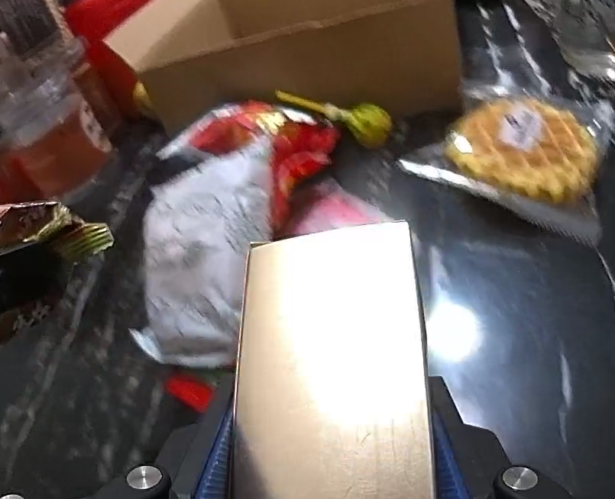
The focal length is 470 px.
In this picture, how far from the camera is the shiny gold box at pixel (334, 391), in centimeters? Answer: 9.7
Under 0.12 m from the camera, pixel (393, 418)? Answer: yes
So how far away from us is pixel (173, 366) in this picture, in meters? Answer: 0.232
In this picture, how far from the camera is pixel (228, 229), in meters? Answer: 0.203
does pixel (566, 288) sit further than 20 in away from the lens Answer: no
